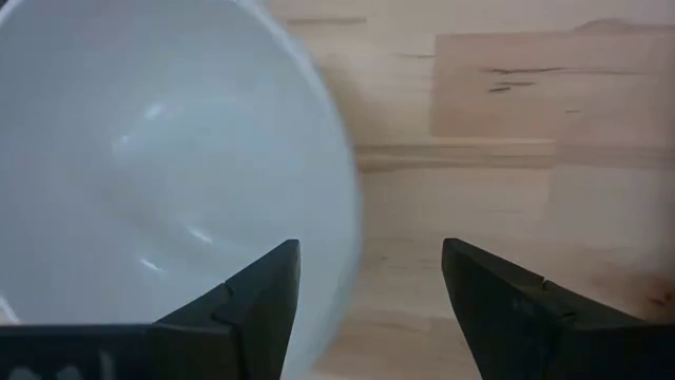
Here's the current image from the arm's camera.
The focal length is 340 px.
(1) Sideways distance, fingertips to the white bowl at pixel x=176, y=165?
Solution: 9.2cm left.
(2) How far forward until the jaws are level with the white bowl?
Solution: Approx. 7.0cm.
